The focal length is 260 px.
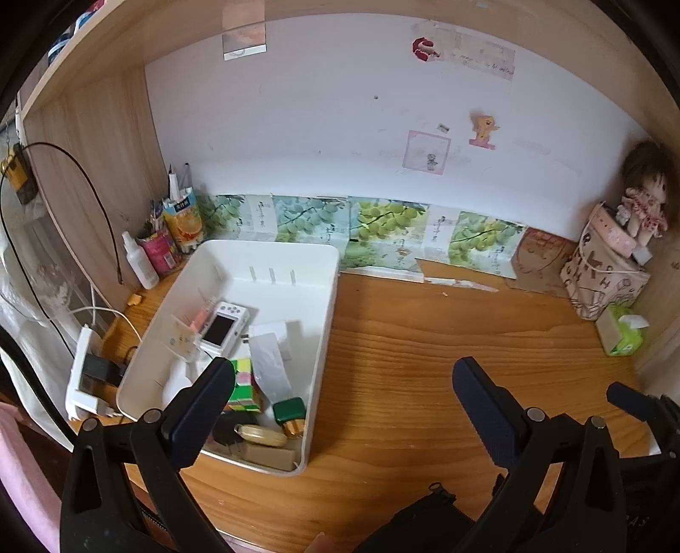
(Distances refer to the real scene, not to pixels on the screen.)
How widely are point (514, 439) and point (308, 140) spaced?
1.536 ft

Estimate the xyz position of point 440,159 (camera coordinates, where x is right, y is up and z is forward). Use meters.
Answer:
(0.169, 0.212, 0.386)

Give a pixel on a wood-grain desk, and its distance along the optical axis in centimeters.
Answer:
(446, 340), 37.5 centimeters

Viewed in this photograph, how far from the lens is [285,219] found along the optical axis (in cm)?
52.9

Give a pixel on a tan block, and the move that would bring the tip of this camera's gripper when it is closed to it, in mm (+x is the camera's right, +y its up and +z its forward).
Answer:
(272,457), offset (-73, -150, 98)

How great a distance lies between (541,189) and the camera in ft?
1.199

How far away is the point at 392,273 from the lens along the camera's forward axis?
1.546 feet

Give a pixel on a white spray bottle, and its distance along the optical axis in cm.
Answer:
[138, 260], 39.7 cm

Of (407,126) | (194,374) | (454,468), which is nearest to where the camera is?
(454,468)

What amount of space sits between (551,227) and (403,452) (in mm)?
514

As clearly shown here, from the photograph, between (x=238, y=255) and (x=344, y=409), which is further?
(x=238, y=255)

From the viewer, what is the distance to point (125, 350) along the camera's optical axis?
0.345 meters

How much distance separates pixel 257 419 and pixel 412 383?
0.211m

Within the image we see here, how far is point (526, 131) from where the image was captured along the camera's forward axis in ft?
0.991

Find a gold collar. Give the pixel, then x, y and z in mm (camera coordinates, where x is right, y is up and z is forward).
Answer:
(295, 428), at (-51, -160, 258)

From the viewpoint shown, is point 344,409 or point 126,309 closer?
point 344,409

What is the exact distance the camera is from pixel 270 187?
1.573 feet

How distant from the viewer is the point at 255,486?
0.757ft

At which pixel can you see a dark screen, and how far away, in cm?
[223, 328], 36.0 cm

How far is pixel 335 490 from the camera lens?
0.768 feet

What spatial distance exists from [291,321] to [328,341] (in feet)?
0.224

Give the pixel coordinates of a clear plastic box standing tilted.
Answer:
(270, 366)

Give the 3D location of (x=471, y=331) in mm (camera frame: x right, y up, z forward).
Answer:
(213, -77, 386)
